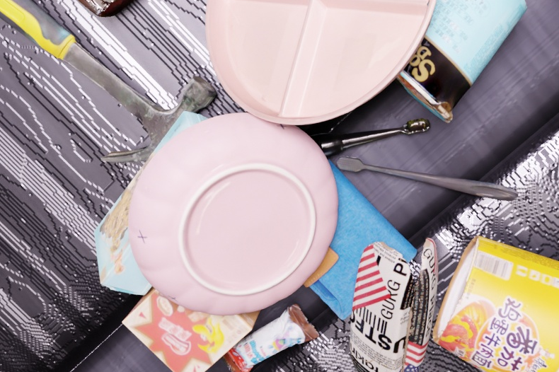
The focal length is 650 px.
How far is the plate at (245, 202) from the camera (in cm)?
56.8
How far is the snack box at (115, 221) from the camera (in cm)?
62.3
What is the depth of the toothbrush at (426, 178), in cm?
63.7
